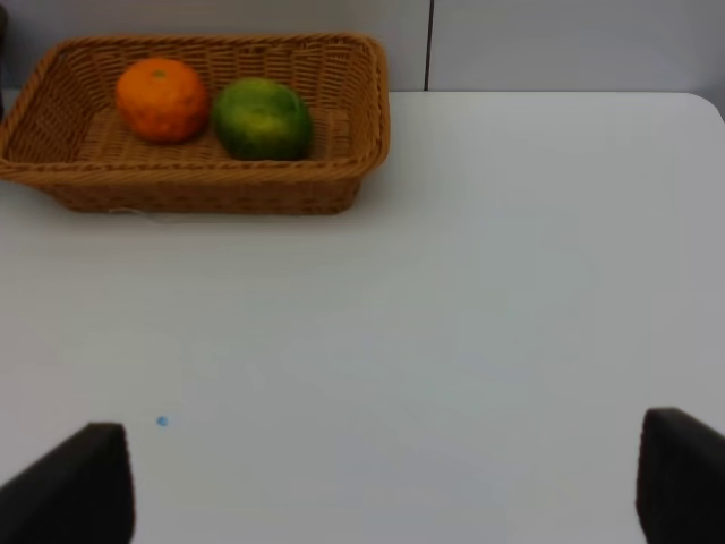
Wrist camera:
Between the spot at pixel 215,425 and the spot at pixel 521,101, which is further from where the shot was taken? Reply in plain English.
Out of the spot at pixel 521,101 and the spot at pixel 215,425, the one further from the camera is the spot at pixel 521,101.
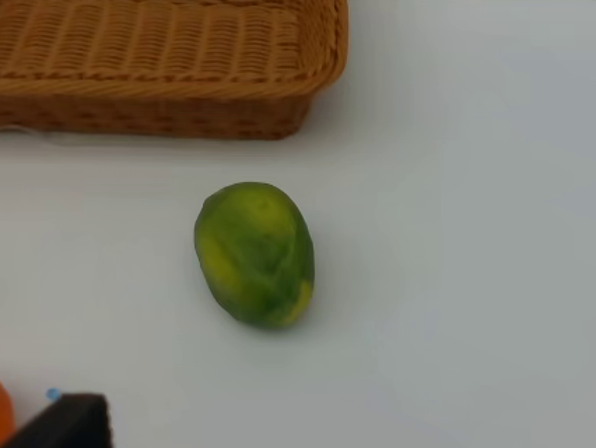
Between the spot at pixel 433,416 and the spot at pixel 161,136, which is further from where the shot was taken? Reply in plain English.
Out of the spot at pixel 161,136 and the spot at pixel 433,416, the one further from the camera is the spot at pixel 161,136.
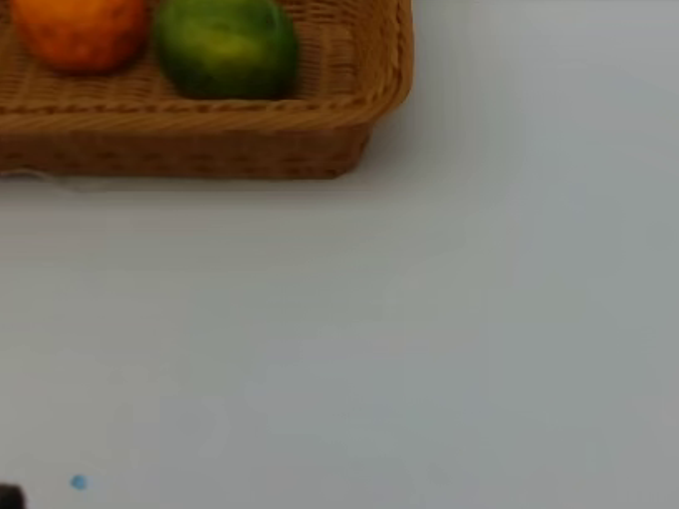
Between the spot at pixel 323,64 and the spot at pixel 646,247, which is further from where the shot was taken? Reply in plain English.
Out of the spot at pixel 646,247 and the spot at pixel 323,64, the one further from the camera is the spot at pixel 323,64.
